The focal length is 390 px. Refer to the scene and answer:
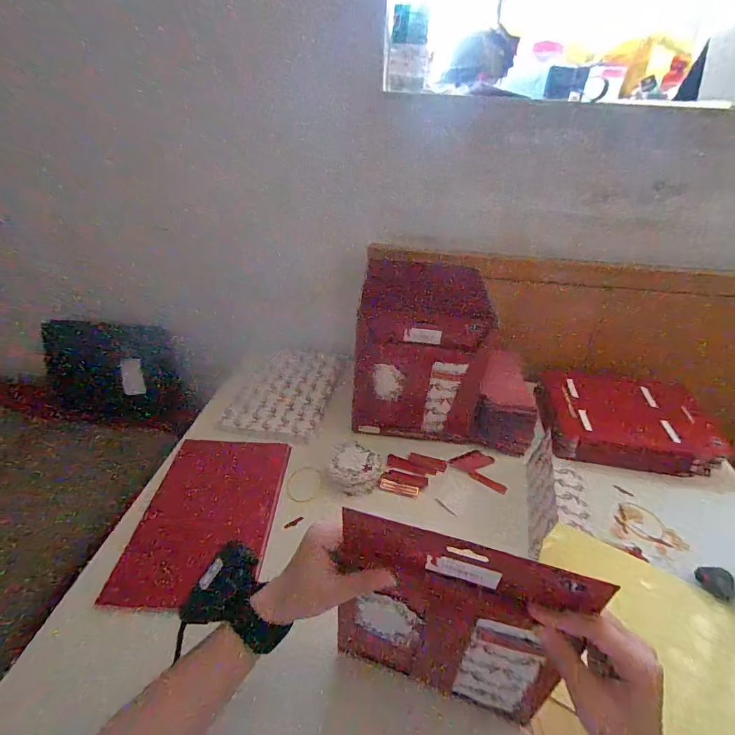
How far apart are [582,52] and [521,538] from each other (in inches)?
39.70

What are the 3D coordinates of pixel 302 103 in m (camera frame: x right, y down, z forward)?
(-0.104, -0.417, 0.617)

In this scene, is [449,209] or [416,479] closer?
[416,479]

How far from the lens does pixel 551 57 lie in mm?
773

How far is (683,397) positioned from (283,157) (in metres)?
0.809

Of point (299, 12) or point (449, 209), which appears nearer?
point (299, 12)

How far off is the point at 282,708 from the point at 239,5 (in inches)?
31.45

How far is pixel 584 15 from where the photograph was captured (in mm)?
856

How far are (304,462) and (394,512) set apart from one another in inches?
6.61

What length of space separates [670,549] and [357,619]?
0.460 metres

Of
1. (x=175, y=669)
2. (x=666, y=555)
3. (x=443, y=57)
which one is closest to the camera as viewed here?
(x=175, y=669)

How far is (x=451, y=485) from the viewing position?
60.9 cm

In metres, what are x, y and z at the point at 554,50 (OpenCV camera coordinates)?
(0.366, -0.621, 0.763)

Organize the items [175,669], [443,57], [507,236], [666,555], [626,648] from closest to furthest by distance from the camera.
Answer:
1. [626,648]
2. [175,669]
3. [666,555]
4. [507,236]
5. [443,57]

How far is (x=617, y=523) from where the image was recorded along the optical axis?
577 millimetres

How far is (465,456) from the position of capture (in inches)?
26.19

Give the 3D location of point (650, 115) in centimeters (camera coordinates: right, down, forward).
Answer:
(45.0, -40.1, 61.9)

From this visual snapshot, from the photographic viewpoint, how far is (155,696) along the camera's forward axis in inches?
12.97

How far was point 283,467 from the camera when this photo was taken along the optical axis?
0.622 metres

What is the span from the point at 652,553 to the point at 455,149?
0.696m

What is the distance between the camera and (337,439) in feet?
2.234

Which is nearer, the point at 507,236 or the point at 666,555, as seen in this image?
the point at 666,555

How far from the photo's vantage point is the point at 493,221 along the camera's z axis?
0.737m
